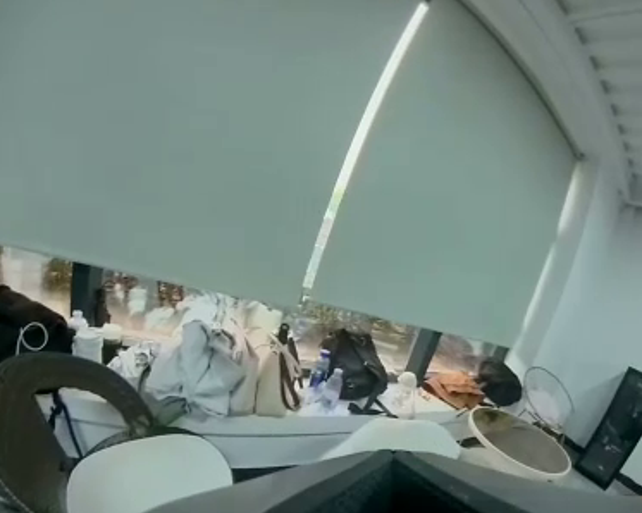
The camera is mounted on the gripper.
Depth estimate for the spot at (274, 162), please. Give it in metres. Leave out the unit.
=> 0.939
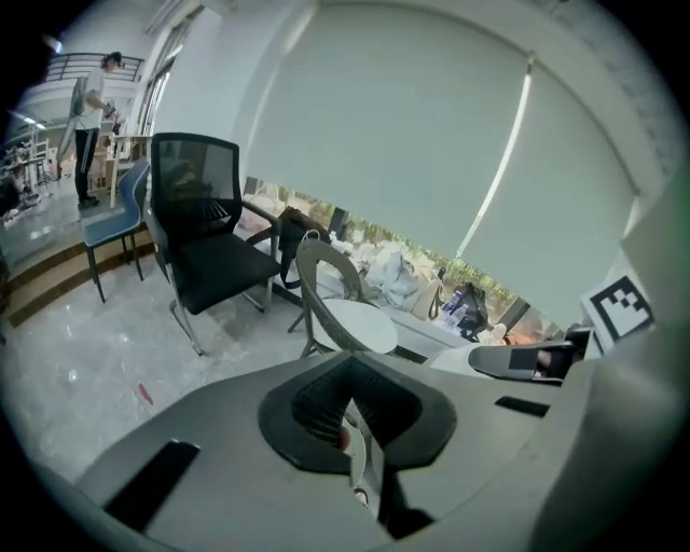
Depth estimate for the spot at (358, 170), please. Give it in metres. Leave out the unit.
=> 0.879
